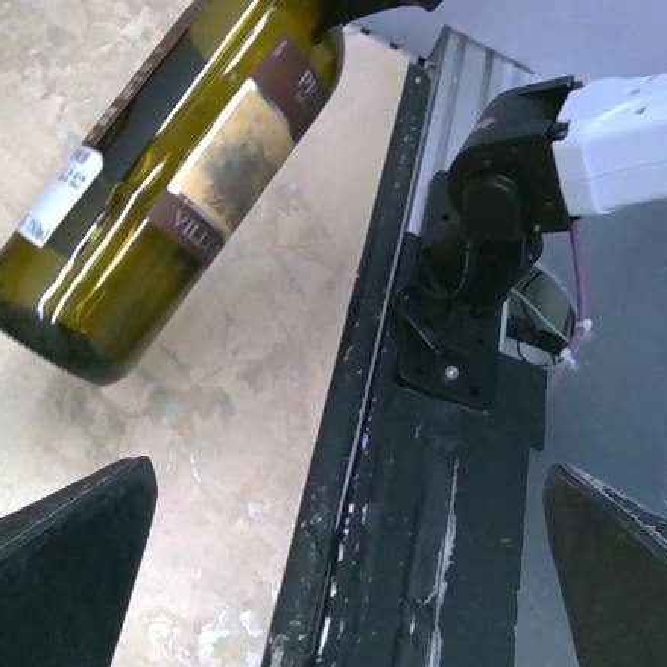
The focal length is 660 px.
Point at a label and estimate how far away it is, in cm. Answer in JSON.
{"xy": [79, 173], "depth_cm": 26.6}
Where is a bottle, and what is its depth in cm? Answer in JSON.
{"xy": [101, 262], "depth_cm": 26.1}
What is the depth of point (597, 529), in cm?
11.3
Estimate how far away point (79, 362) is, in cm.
26.8
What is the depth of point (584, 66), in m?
0.635
